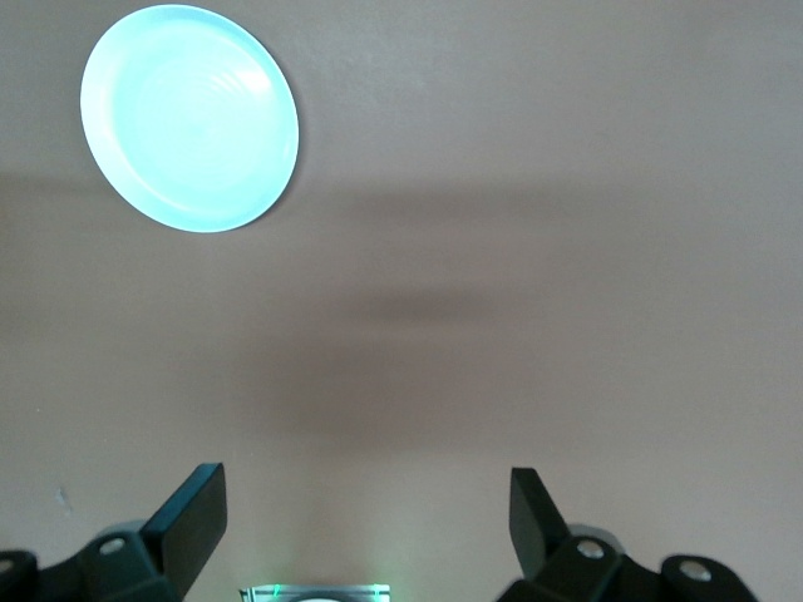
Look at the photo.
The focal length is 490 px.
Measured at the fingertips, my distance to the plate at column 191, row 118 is 39cm.
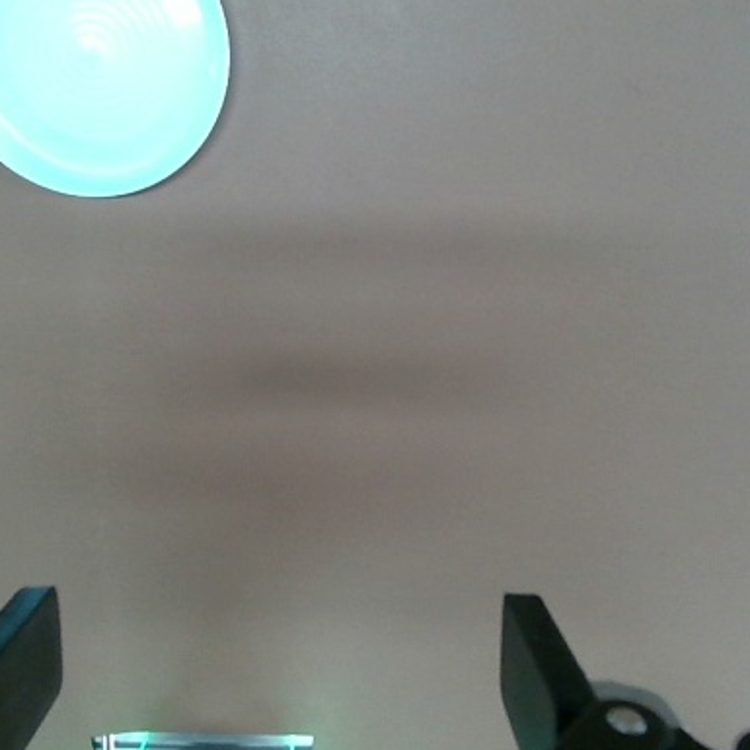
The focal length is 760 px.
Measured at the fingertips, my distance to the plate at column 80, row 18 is 45cm.
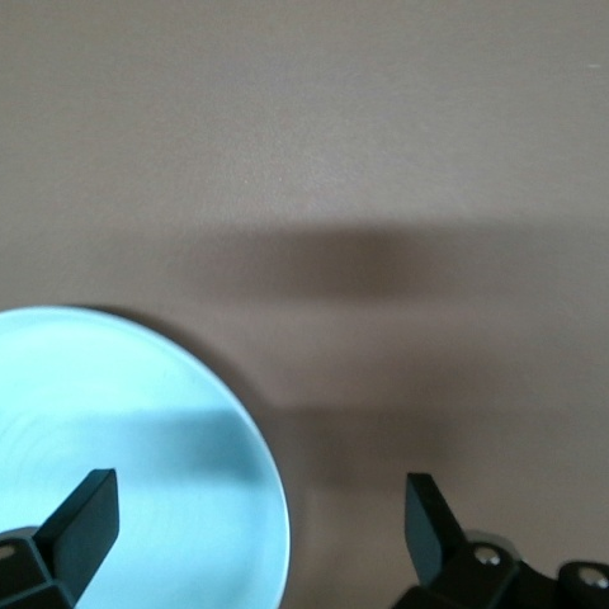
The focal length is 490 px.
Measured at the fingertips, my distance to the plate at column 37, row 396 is 12cm.
